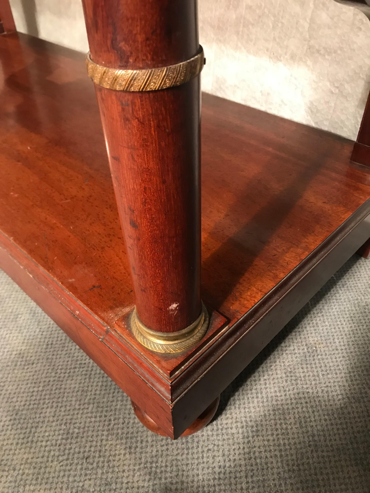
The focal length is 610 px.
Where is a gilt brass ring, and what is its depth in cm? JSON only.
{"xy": [145, 75], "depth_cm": 43.3}
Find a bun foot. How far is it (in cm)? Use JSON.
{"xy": [189, 430], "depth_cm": 71.2}
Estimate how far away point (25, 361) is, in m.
0.832
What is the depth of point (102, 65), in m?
0.441
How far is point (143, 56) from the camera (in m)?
0.430
